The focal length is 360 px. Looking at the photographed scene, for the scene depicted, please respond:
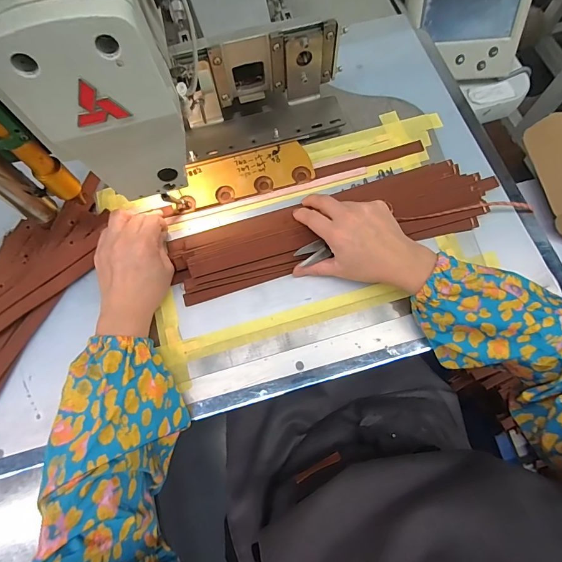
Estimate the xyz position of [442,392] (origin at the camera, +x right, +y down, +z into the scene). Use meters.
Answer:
(0.269, 0.186, 0.594)

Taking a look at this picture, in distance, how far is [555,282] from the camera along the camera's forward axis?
1.321 ft

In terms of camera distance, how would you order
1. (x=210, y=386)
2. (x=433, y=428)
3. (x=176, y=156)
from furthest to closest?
(x=433, y=428) → (x=210, y=386) → (x=176, y=156)

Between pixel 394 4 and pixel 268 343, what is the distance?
590mm

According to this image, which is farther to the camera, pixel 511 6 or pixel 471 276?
pixel 511 6

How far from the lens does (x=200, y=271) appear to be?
40.2 cm

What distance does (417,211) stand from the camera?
1.367ft

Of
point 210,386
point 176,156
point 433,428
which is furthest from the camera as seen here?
point 433,428

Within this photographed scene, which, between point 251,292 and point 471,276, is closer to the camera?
point 471,276

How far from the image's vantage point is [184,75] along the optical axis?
0.316 meters

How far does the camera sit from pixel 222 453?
42.97 inches

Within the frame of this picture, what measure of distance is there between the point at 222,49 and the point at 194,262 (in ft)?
0.786

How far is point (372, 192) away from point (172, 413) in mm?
338

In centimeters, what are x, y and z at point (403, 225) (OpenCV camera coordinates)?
(14.2, -6.4, 41.0)

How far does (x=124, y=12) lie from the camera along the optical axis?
208 mm

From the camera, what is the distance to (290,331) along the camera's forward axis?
39.8cm

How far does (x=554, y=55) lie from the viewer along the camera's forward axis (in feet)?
4.747

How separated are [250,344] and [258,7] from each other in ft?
1.337

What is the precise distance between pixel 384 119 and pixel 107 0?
1.220 ft

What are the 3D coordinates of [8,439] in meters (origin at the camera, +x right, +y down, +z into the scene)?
(-0.281, 0.164, 0.376)

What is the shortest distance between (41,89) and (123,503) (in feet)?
1.049

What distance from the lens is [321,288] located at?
1.360ft

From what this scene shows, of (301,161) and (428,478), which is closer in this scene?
(428,478)
